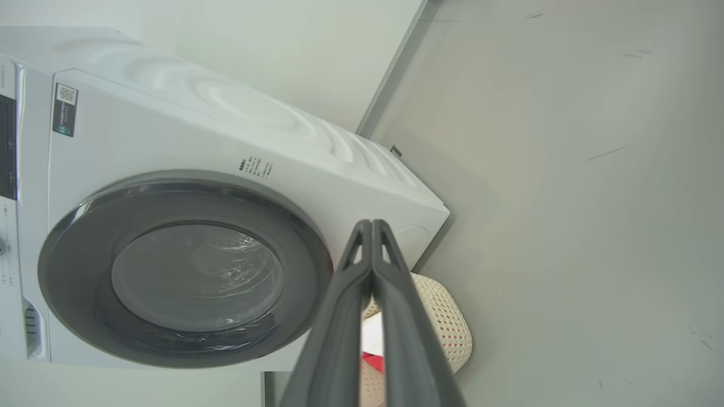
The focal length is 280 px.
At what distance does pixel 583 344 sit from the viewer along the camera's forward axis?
36.3cm

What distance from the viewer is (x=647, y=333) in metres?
0.310

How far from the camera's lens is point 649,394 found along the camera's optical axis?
290 mm

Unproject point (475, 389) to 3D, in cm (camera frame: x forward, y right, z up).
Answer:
(47.3, 20.1, -32.6)

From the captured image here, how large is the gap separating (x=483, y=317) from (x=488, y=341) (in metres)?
0.040

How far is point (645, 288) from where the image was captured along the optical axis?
1.068 feet

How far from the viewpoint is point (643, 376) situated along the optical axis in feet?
0.984

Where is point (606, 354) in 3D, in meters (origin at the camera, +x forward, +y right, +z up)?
(0.338, 0.314, -0.195)

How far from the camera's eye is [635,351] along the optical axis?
1.031 feet

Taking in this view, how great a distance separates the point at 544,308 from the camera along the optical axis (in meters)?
0.419

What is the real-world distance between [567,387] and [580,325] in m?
0.084

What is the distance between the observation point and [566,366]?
0.372 metres

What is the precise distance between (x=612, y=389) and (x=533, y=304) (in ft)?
0.448

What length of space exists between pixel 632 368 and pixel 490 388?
0.688ft

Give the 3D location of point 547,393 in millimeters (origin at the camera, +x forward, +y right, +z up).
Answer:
(380, 265, -271)

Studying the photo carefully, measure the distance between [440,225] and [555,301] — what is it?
222 mm

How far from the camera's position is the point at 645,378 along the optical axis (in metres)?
0.297
